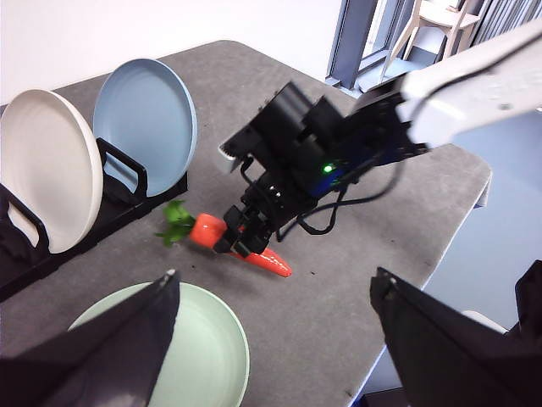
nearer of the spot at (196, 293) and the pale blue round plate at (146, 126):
The spot at (196, 293)
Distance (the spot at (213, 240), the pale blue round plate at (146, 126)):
21.3 cm
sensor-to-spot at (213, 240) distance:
51.6 cm
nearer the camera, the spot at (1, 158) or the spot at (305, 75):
The spot at (1, 158)
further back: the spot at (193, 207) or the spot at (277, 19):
The spot at (277, 19)
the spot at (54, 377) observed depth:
6.9 cm
